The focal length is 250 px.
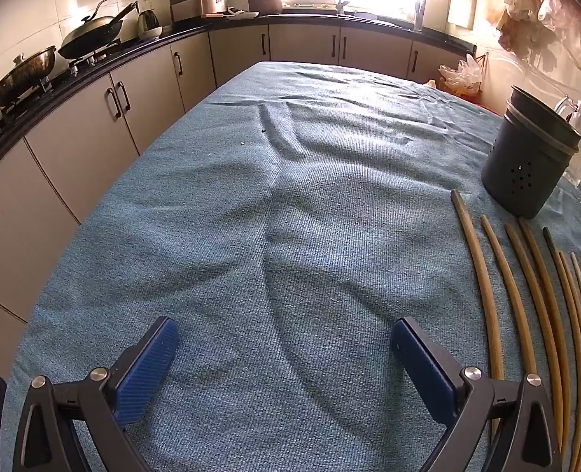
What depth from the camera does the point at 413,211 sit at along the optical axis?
0.158 metres

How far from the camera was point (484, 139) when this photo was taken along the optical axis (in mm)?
242

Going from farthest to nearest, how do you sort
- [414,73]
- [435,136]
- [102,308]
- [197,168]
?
[414,73] > [435,136] > [197,168] > [102,308]

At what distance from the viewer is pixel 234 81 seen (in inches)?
12.55

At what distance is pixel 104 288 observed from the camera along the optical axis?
0.117 m

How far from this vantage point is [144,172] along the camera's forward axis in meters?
0.183

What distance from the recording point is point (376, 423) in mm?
82

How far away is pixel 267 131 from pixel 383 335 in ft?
0.626

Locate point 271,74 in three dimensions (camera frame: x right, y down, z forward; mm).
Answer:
(-28, -254, 340)

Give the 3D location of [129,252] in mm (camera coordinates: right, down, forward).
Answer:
(-99, 9, 133)

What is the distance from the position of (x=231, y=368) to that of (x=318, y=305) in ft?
0.165

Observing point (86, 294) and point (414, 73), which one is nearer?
point (86, 294)

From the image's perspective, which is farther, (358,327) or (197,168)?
(197,168)

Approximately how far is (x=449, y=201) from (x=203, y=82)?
1451 millimetres

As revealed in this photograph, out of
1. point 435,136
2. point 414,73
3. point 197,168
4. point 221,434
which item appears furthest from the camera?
point 414,73

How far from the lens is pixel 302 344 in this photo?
0.106 metres

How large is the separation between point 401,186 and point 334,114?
119mm

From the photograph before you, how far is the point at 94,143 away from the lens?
63.1 cm

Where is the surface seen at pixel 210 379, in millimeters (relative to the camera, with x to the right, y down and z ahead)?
(-35, 62, 94)

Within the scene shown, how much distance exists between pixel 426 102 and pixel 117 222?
40.6 centimetres

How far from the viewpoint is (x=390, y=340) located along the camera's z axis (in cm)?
10.6

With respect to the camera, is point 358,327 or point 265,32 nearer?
point 358,327

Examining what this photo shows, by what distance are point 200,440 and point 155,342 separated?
4.7 cm
